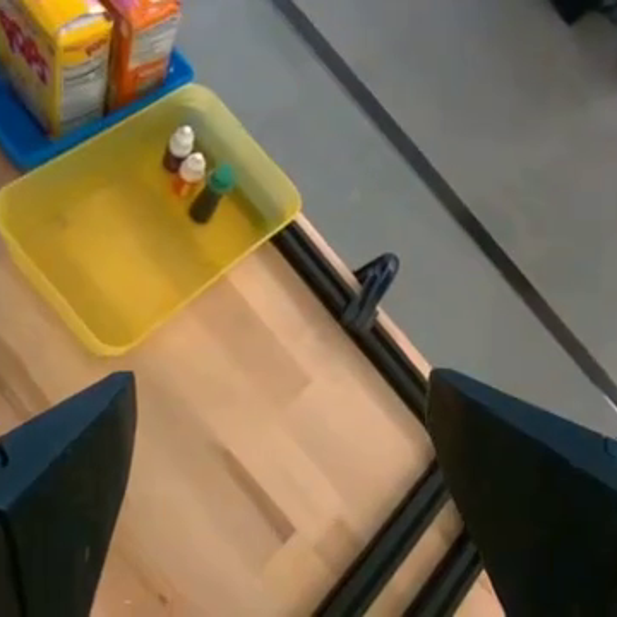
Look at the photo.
(1) The yellow box at (53, 50), relative to the gripper: left side or right side? Reply in plain English.
Solution: To line up with the yellow box at (53, 50), the gripper must shift left.
(2) Compute the lateral displacement of the orange box at (141, 35) from the center of the fingertips. Reply in plain English.
Solution: Measured sideways from the fingers, the position of the orange box at (141, 35) is 73 mm to the left.
(3) What is the vertical displacement of the orange box at (141, 35) from the gripper axis in the gripper's own frame? Reply in plain English.
Solution: According to the wrist camera, the orange box at (141, 35) sits relative to the claw's center line at 93 mm up.
(4) how far forward must the claw go to be level with the yellow box at (53, 50)
Reply in plain English.
Solution: Moving straight along its axis, the tool tip reaches the level of the yellow box at (53, 50) after 262 mm.
